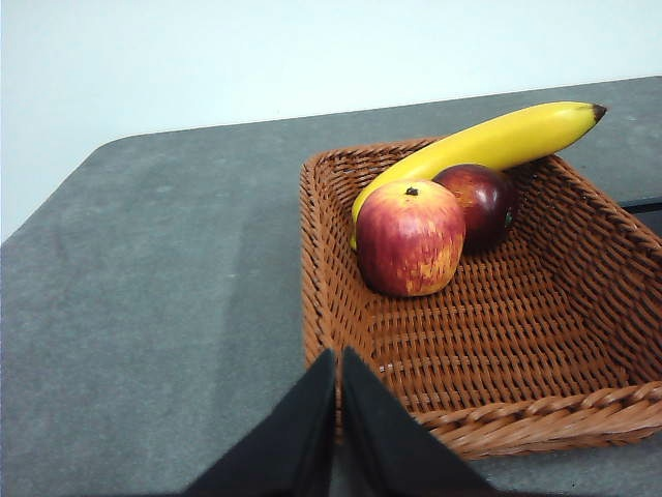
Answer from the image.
Give me the direct distance from the spot at pixel (647, 299) to the dark plum at (481, 202). Use inches. (Use "can't see it" if it's out of view.) roughly 4.4 in
Give a pixel on the banana, and its distance along the optical axis in inches. (Use "can't see it" if it's out of view.) (486, 145), 13.8 in
Where in the image can you see a red apple? (Use "can't see it" if it's out of view.) (411, 236)
What is the distance between the camera and the spot at pixel (286, 444) (inches)? roughly 3.1 in
Give a pixel on the wicker basket, and its distance along the optical axis in inches. (Use "can't see it" if it's out of view.) (341, 312), 9.8 in
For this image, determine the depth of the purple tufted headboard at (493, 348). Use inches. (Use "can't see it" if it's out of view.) can't see it
what is distance of the spot at pixel (297, 270) to the camera
Use inches. roughly 14.4 in
